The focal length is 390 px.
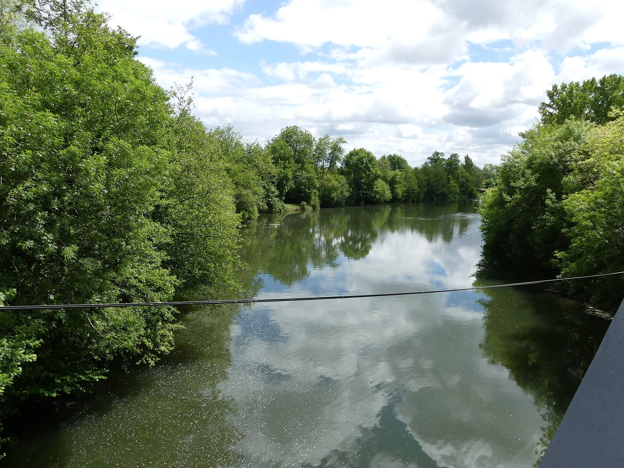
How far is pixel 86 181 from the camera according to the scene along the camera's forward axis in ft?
29.1

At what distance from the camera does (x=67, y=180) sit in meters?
8.88

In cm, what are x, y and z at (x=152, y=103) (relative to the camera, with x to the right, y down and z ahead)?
(-538, -442, 1312)

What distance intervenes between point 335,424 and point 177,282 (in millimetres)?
6285

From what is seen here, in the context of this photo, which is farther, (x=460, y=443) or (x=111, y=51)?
(x=111, y=51)

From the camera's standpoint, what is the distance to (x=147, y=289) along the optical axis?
1095 cm

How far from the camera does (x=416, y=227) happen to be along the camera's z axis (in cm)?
4666

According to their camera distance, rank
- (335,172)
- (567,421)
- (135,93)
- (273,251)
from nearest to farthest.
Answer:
1. (567,421)
2. (135,93)
3. (273,251)
4. (335,172)

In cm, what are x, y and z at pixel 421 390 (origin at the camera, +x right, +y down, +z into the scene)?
(318, 453, 1127)

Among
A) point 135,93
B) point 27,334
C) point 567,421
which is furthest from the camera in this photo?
point 135,93

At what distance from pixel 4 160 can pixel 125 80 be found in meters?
5.77

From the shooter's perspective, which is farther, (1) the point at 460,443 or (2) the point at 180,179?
(2) the point at 180,179

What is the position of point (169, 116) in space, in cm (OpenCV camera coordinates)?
(-517, -426, 1412)

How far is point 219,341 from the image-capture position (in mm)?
14000

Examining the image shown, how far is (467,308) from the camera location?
18.2m

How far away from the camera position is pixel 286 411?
10.2m

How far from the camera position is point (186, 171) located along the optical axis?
14.8m

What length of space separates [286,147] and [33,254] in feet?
182

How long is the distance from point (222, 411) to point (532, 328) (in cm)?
1262

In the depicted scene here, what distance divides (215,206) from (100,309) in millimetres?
6037

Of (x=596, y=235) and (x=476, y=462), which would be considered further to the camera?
(x=596, y=235)

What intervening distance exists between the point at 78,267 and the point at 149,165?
127 inches

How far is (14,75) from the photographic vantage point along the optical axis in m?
9.43
